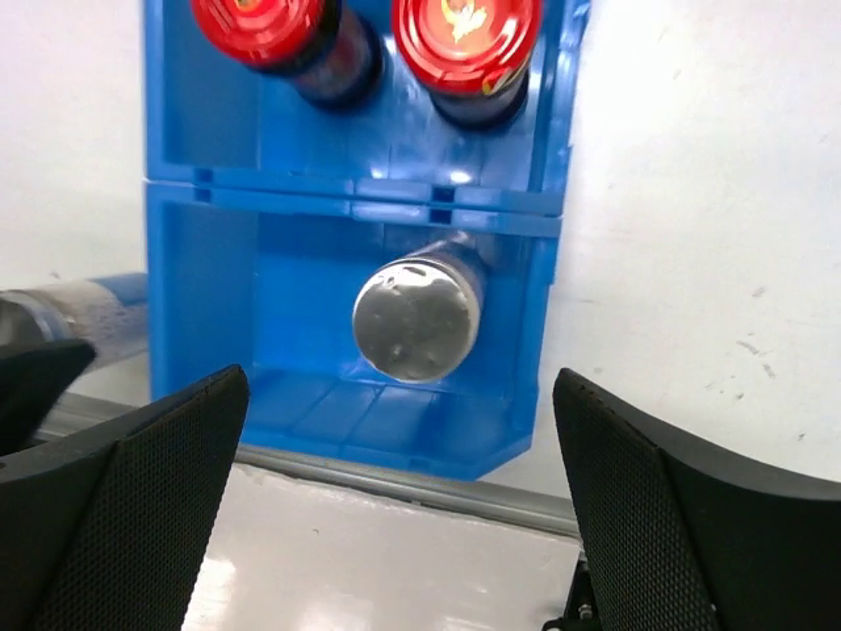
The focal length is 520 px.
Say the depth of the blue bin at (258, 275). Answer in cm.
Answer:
40.6 centimeters
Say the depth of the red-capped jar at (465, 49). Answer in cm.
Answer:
22.4 centimeters
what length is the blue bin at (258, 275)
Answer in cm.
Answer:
23.9 centimeters
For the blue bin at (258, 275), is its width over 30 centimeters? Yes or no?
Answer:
No
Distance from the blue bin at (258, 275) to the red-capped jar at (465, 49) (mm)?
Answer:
248 millimeters
